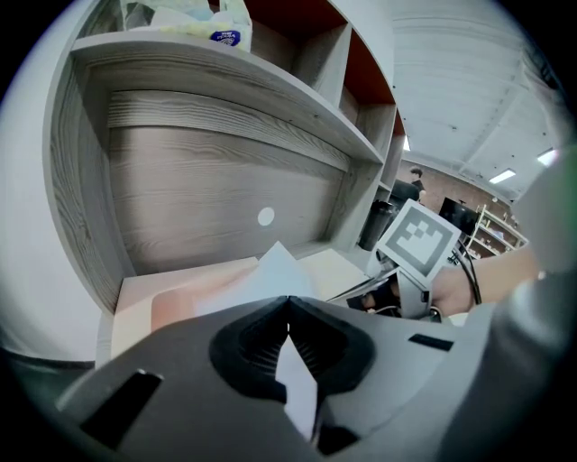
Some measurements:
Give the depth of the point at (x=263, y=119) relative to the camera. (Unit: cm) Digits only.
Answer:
20.5
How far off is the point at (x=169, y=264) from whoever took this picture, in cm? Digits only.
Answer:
22.4
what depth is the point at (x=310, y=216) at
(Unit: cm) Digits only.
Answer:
44.6
